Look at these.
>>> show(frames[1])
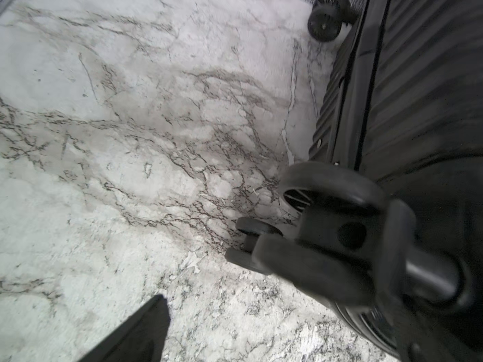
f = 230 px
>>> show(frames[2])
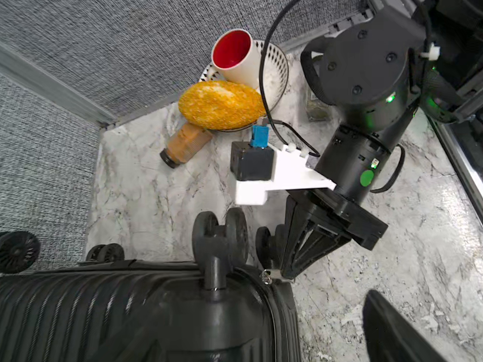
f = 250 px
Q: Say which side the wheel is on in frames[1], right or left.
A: Right.
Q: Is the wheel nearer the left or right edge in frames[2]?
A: Left.
